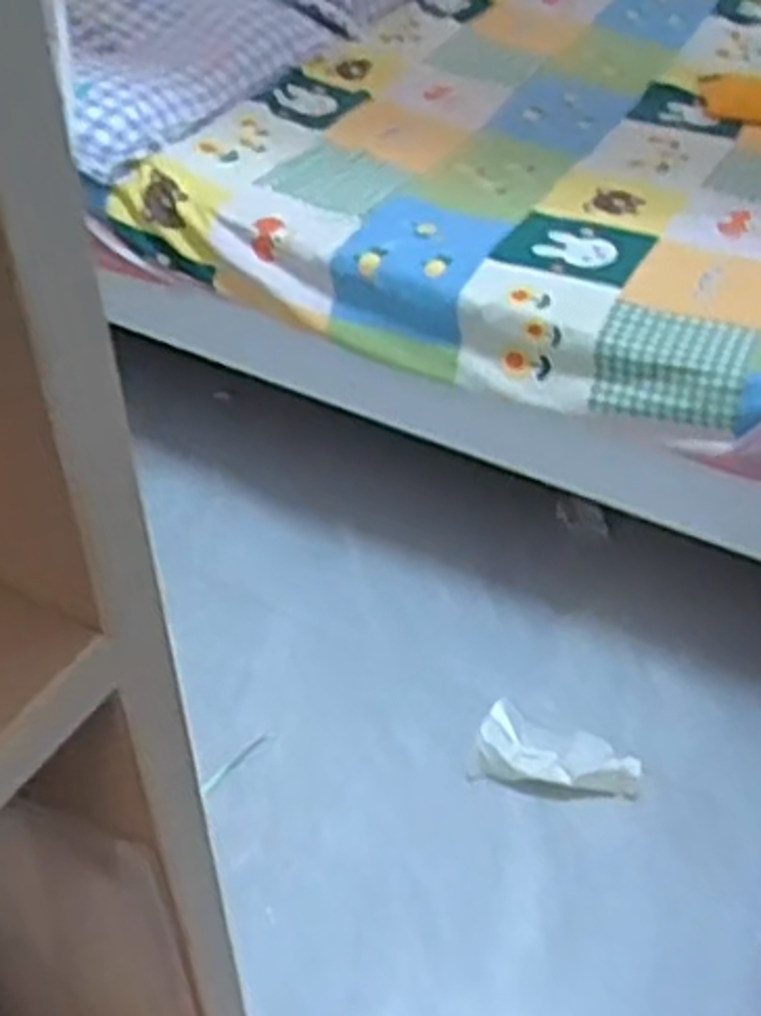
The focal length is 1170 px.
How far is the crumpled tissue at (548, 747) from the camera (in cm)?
185.8
